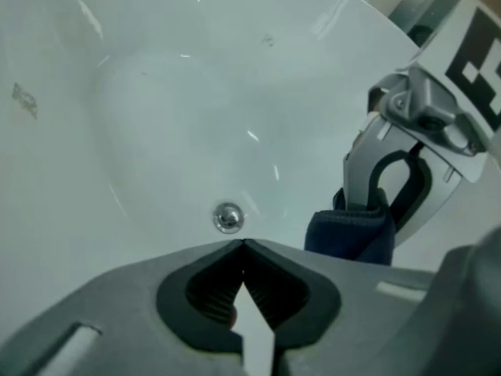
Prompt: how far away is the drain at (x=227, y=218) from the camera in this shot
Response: 32.0 centimetres

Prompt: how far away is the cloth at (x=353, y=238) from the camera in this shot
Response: 8.7 centimetres

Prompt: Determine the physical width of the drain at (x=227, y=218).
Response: 6.8 centimetres

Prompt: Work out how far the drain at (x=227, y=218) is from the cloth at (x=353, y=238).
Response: 26.7 centimetres

